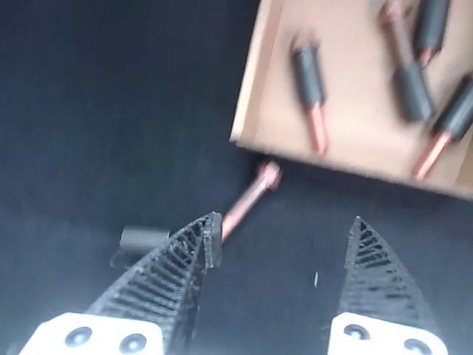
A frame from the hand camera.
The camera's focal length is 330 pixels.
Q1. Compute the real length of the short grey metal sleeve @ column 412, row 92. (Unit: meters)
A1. 0.033 m

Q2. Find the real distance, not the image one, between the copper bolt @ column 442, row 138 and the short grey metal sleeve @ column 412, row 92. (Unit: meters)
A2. 0.032 m

